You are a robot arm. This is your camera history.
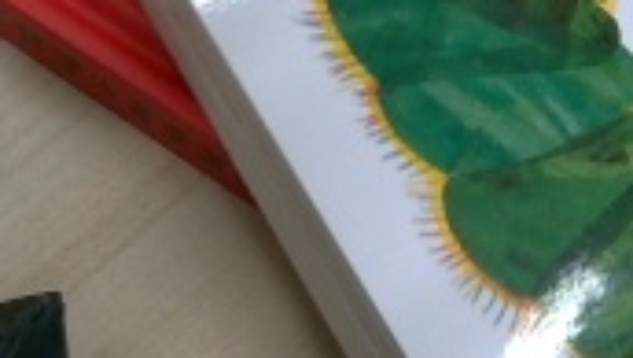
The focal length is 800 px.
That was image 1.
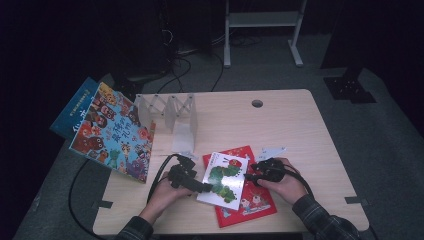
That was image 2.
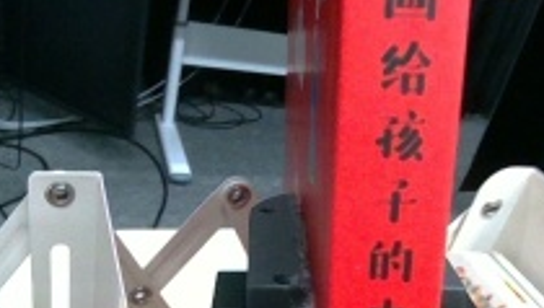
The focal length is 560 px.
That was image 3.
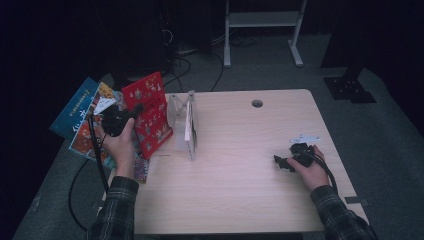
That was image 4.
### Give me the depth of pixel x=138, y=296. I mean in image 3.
0.233 metres

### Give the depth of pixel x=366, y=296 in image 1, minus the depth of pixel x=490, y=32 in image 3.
-2.440 metres

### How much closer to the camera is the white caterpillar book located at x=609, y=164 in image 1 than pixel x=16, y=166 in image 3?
1.538 metres

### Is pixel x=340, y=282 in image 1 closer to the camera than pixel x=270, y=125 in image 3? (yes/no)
yes

